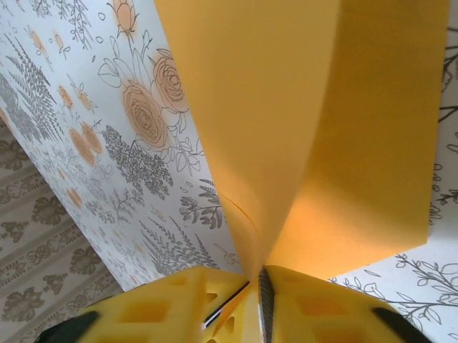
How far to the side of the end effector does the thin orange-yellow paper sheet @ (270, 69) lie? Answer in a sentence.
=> Taken left-right from the claw, the thin orange-yellow paper sheet @ (270, 69) is located 1.2 centimeters right.
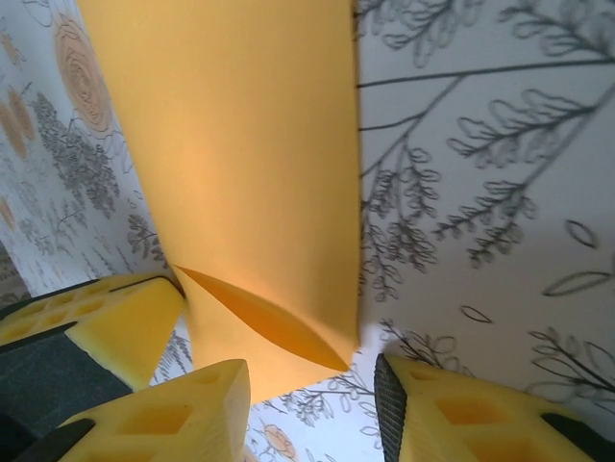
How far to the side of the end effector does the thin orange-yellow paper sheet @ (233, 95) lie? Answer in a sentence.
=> Taken left-right from the claw, the thin orange-yellow paper sheet @ (233, 95) is located 1.9 centimeters left.
